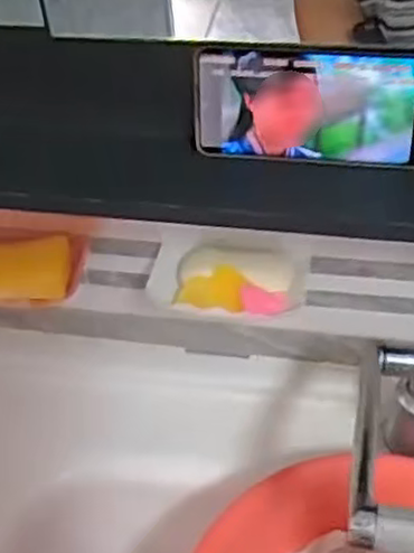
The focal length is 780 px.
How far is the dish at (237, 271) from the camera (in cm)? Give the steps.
Edge pixels: (149, 275), (305, 279)
True size: about 12.9 cm
Apparent size = sqrt((305 - 149)^2 + (279 - 275)^2) = 156 px
Distance from the camera = focal length * true size / apparent size = 780 * 12.9 / 156 = 64.5 cm
